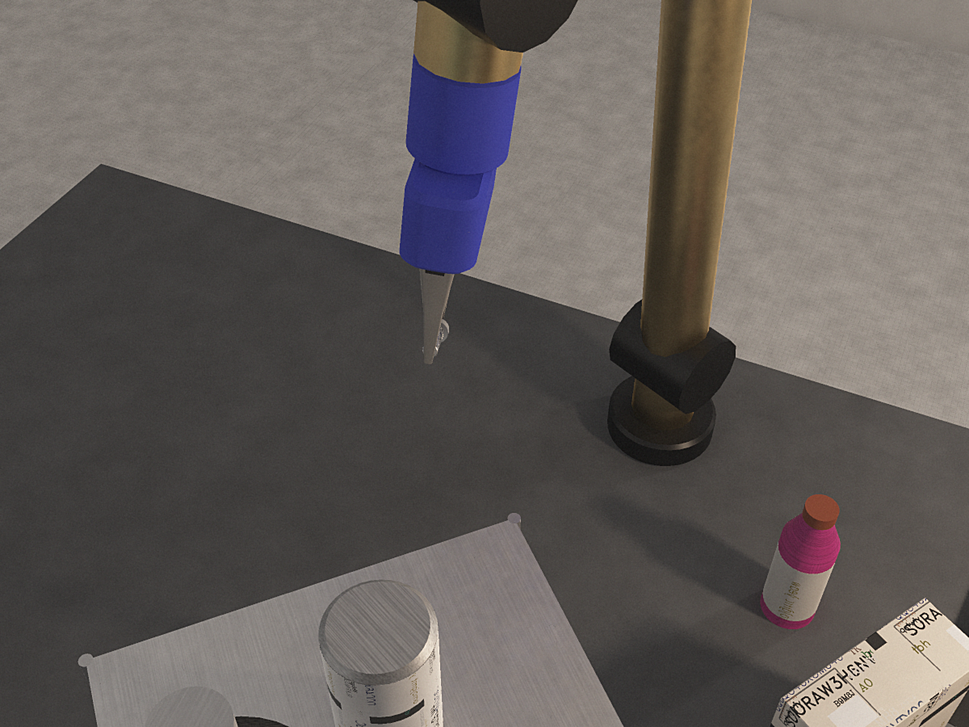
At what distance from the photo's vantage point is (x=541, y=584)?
785 millimetres

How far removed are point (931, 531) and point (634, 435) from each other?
12.71 inches

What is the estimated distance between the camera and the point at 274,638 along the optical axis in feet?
2.476

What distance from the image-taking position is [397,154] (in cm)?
305.9

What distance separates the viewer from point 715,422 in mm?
1246

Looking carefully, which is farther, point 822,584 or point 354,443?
point 354,443

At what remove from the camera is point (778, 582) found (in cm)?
106.4

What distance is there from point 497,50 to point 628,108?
261.8cm

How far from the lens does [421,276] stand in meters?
0.785

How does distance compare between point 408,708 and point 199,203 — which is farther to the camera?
point 199,203

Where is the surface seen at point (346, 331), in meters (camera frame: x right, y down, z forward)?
(-0.170, -0.039, 1.389)

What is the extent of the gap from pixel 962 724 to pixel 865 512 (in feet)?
0.838

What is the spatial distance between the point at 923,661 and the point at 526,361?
2.011 ft

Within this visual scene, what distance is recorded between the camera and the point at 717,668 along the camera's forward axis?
107.0 centimetres

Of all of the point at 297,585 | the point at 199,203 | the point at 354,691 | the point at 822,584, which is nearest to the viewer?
the point at 354,691

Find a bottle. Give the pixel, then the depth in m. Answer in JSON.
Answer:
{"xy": [802, 565], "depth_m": 1.026}

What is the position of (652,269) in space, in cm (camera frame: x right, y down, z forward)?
(16.1, -9.0, 107.8)

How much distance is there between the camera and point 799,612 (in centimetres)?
107.8
